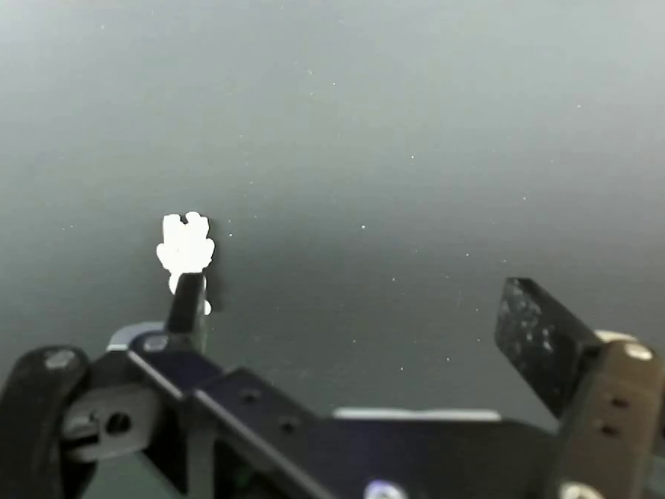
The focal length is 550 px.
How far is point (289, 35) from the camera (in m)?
0.46
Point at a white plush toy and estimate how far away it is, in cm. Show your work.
Position in the image: (184, 251)
Edges: (158, 257), (213, 242)
Span in the image = sqrt((213 - 158)^2 + (257 - 242)^2) = 57 px
Physical span ≈ 5.1 cm
Distance = focal length * physical span / span in the image = 550 * 5.1 / 57 = 49.2 cm
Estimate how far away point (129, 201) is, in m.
0.49
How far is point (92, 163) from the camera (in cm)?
48.3
